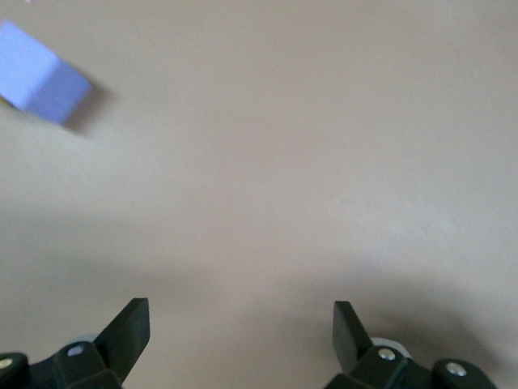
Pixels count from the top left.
Question: Aligning with the purple foam cube. Lateral correction? Vertical correction? I need it in cm.
Answer: left by 19; up by 16

Question: How much more must the gripper move forward for its fingers to be level with the purple foam cube? I need it in cm.
Answer: 14

